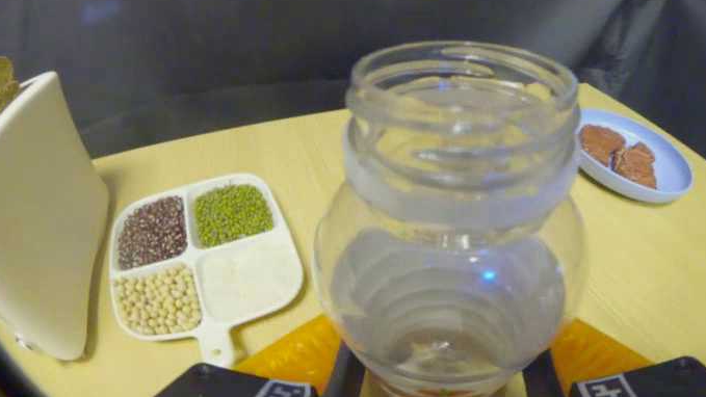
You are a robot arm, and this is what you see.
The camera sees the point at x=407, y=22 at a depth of 17.9 inches.
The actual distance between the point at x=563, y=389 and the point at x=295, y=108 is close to 20.6 inches.
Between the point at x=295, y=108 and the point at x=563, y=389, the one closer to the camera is the point at x=563, y=389.
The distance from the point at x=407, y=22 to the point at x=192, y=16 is 12.9 inches.
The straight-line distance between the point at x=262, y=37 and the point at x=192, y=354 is 17.3 inches.
